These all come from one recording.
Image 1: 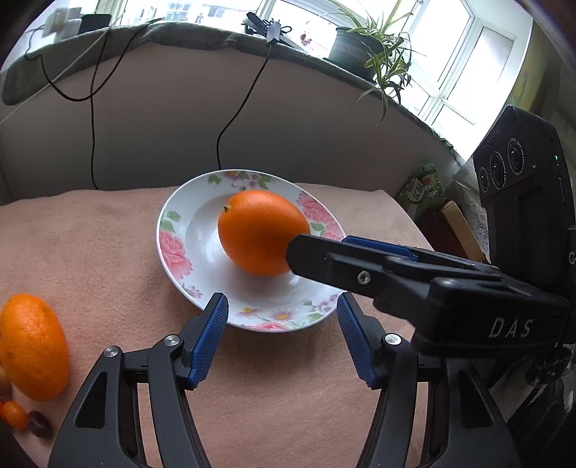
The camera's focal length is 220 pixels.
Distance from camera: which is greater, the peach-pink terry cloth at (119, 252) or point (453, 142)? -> point (453, 142)
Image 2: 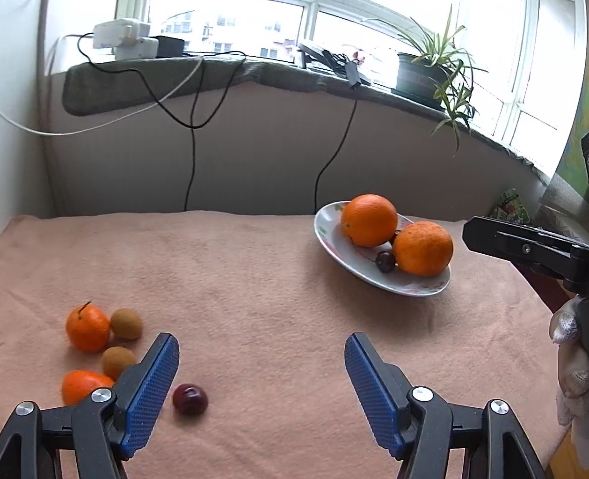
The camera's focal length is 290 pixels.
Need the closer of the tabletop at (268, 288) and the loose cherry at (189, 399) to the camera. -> loose cherry
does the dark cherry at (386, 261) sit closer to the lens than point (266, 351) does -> No
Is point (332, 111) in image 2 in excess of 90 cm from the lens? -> No
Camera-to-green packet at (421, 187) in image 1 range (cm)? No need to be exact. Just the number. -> 67
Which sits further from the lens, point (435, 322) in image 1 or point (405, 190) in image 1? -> point (405, 190) in image 1
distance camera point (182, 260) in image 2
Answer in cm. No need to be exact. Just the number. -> 27
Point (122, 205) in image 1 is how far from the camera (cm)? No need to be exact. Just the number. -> 19
